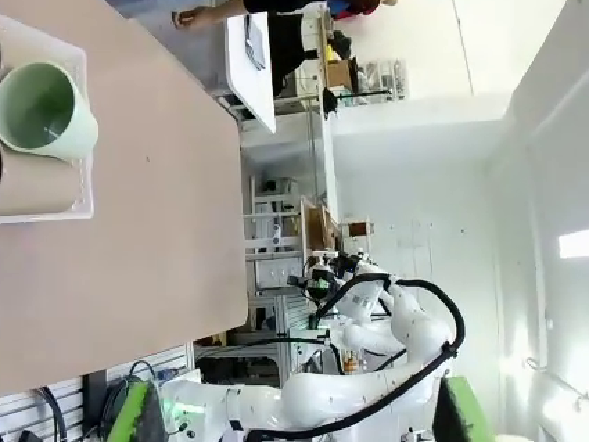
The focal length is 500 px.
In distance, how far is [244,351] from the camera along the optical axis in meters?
2.571

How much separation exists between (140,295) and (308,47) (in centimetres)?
387.8

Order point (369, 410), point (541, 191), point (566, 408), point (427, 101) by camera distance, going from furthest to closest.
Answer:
point (427, 101), point (541, 191), point (566, 408), point (369, 410)

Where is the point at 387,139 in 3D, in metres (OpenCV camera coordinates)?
(0.905, -0.800, 4.805)

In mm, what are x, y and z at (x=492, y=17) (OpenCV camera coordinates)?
(1880, -1942, 4255)

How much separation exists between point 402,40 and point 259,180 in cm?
200.0

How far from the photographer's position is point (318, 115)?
4194mm

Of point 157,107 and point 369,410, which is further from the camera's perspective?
point 369,410

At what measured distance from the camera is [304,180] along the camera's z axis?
483.6cm

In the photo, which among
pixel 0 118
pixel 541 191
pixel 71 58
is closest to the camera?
pixel 0 118

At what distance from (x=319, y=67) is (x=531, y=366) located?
10.685 ft

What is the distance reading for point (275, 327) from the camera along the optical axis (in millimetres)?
2697

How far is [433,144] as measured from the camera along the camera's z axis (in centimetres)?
485.0

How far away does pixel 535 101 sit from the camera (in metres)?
3.729

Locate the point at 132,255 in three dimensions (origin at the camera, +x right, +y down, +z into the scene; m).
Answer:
(-0.267, 0.056, 0.797)

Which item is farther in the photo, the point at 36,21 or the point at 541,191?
the point at 541,191

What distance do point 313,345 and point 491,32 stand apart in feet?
11.451

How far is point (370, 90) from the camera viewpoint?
4815 mm

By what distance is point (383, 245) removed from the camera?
524.8 cm

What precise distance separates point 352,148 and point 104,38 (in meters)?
4.350

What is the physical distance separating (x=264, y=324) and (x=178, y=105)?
193.7 centimetres

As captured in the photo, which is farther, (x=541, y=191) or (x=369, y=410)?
(x=541, y=191)

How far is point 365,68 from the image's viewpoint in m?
4.803
